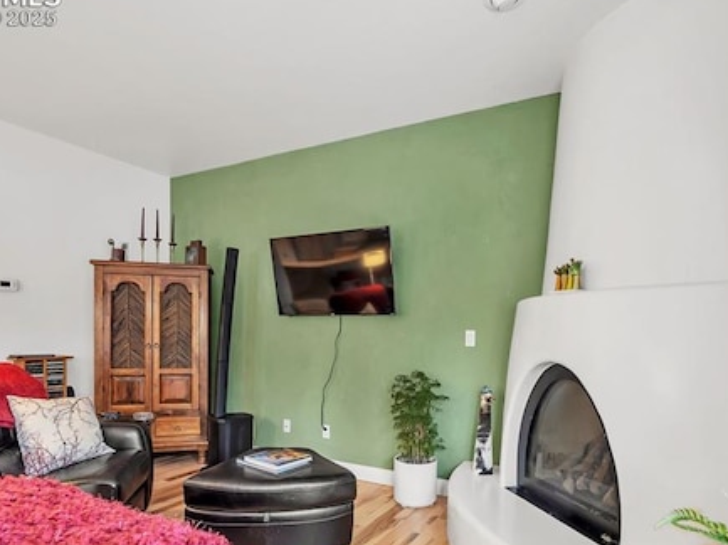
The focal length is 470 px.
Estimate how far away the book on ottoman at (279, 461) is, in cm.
237.9
